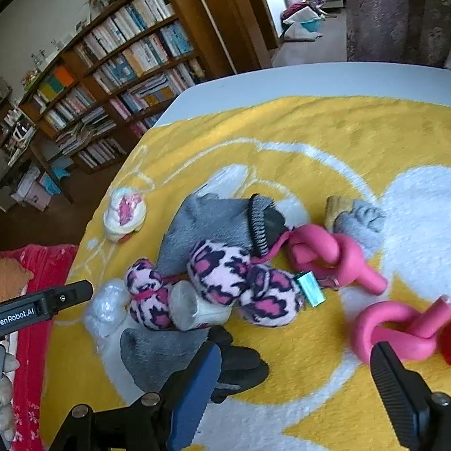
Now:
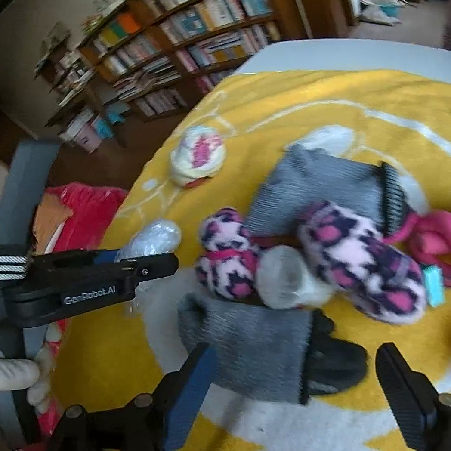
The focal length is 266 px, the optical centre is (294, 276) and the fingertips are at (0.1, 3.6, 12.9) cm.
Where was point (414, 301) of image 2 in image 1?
[283, 305]
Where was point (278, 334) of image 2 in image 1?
[185, 348]
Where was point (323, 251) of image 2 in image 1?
[201, 280]
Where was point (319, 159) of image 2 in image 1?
[205, 204]
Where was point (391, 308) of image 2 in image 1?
[265, 314]
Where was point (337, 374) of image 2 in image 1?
[236, 374]
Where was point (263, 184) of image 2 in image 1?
[165, 234]
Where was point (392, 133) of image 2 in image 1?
[280, 160]
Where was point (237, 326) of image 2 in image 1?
[158, 347]
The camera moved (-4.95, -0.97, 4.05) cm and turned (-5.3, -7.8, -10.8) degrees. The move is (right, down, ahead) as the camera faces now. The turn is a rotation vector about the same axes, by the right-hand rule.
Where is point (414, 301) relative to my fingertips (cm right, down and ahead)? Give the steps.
Same point in image 1: (283, 305)
Lens distortion: too large to triangulate
Estimated depth ≈ 12.9 cm
Right of the camera ≈ 6.3 cm
Down from the camera ≈ 1.3 cm
Offset = (right, down, depth) - fingertips = (6.3, 1.3, 12.9) - (0.1, 3.6, 12.9) = (6.2, -2.3, 0.0) cm
Is that point where the fingertips would close? no
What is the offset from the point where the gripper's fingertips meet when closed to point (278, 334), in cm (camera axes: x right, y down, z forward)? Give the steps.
Same point in image 1: (185, 348)
Lens distortion: too large to triangulate
Estimated depth ≈ 13.9 cm
Right of the camera = (x - centre x) · depth / focal length = (278 - 294) · 13.9 / 266 = -0.8 cm
Down from the camera = (y - centre y) · depth / focal length = (334 - 276) · 13.9 / 266 = 3.0 cm
Offset = (right, down, depth) - fingertips = (-0.8, 3.0, 13.9) - (0.1, 3.6, 12.9) = (-0.9, -0.6, 1.0) cm
Is that point where the fingertips would close? maybe
